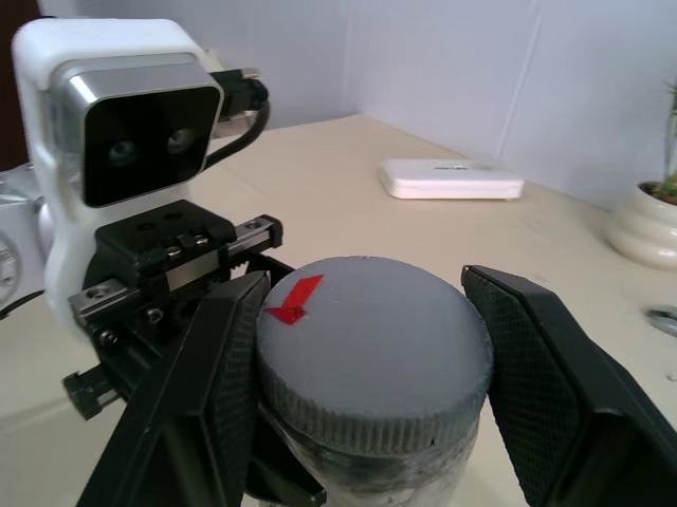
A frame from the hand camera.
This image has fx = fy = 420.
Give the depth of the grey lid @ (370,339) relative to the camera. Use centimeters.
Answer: about 8.2 cm
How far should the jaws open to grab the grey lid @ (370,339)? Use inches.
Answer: about 1.7 in
